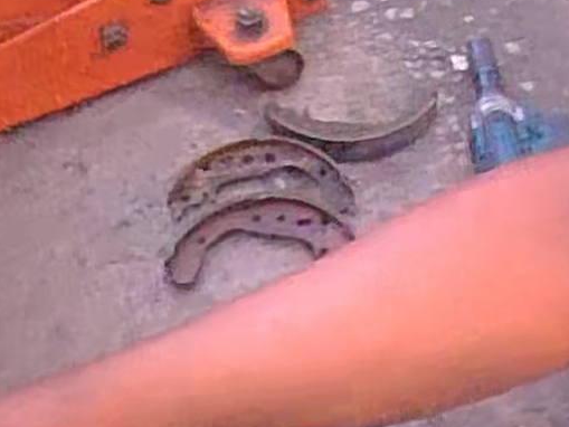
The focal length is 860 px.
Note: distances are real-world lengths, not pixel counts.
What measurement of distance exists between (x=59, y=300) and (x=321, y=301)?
0.483m

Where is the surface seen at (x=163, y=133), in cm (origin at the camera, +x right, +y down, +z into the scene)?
(-12.2, -8.2, 88.8)

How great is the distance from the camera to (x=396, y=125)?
83.5cm

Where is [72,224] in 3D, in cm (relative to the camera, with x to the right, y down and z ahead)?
(-20.1, 0.8, 84.7)

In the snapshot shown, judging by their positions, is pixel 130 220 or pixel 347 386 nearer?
pixel 347 386

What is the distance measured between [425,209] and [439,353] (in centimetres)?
6.0

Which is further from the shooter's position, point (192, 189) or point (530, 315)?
point (192, 189)

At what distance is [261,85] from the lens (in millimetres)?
866

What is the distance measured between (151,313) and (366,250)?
0.461 meters

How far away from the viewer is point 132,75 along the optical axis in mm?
915

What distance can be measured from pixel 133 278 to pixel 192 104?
0.197 meters

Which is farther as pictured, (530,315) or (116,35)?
(116,35)

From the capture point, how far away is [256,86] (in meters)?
0.866

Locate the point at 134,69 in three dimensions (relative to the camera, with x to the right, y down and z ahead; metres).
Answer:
(-0.156, -0.151, 0.909)

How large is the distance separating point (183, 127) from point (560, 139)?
0.377 metres

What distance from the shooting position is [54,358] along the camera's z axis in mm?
785

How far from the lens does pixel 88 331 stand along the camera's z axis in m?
0.792

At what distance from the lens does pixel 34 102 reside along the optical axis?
2.986 ft

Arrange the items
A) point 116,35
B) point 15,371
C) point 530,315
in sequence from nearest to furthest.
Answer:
point 530,315
point 15,371
point 116,35

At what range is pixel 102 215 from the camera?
85.6cm

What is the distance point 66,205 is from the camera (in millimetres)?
853

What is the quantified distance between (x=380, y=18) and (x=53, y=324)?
463 millimetres

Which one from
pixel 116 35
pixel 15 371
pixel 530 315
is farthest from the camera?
pixel 116 35
